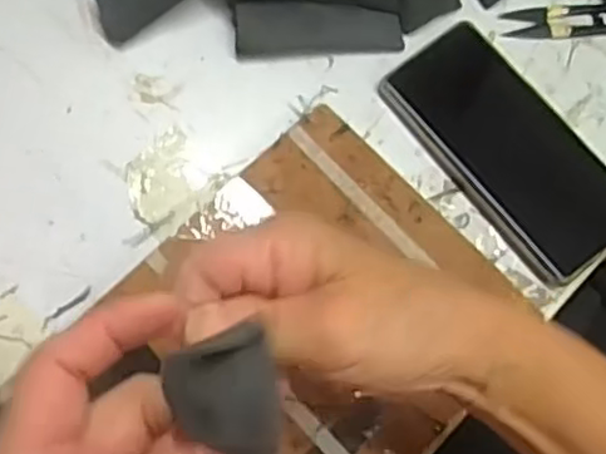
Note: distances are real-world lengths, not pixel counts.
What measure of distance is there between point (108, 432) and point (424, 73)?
673 millimetres

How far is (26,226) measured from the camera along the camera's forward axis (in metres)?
0.46

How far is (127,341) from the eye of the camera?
236 millimetres

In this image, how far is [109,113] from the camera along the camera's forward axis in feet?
1.56

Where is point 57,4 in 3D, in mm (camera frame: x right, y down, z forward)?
(-154, -140, 492)

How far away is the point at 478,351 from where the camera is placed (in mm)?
278

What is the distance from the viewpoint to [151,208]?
0.46 metres

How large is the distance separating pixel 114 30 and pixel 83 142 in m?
0.07

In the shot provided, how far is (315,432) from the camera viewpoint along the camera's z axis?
42.7 centimetres

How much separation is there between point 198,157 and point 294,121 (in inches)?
2.39

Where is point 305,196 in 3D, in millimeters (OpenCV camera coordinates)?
(1, -18, 454)

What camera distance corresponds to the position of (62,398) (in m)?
0.23

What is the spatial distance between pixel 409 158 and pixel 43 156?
0.711ft

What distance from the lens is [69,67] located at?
48.5 centimetres

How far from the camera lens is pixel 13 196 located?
462 millimetres

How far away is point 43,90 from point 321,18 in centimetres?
17.6

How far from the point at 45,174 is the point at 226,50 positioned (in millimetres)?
131

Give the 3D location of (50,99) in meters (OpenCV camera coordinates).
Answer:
(-0.153, -0.078, 0.479)
